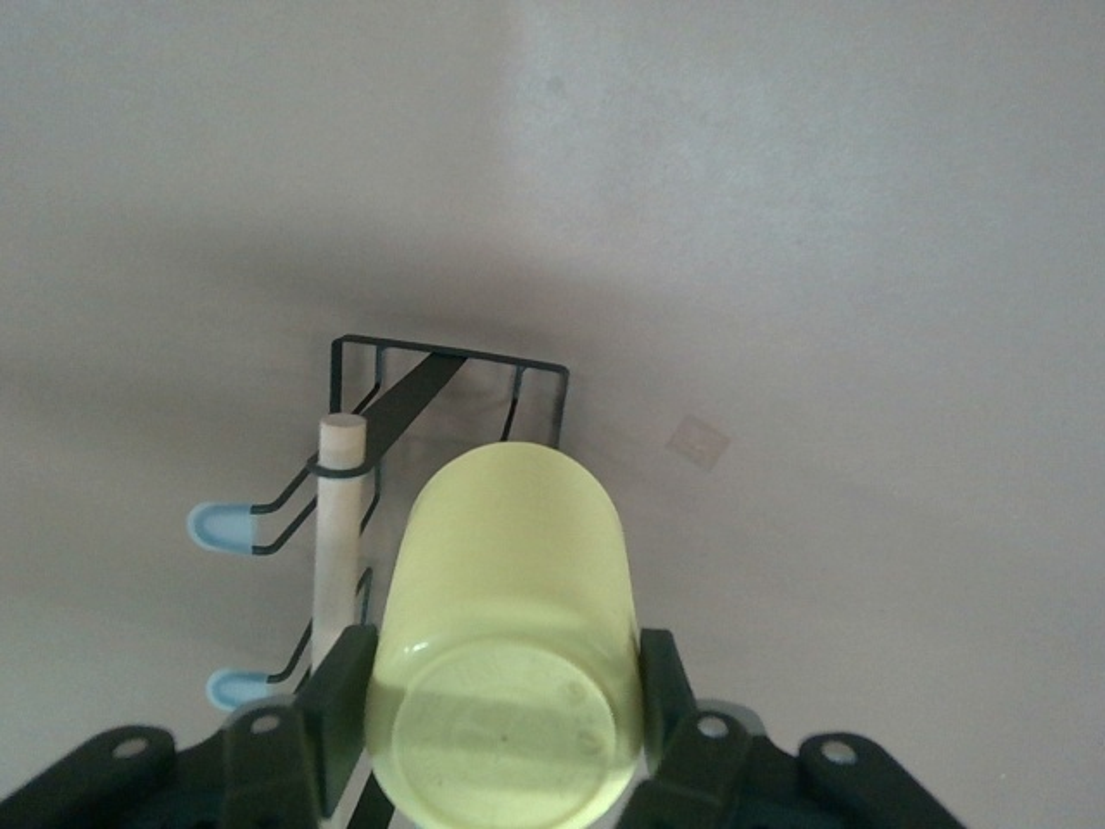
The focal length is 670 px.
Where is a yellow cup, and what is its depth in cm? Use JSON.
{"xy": [505, 712], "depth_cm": 13.2}
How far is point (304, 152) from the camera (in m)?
0.347
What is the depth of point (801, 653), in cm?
41.2
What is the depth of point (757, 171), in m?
0.334
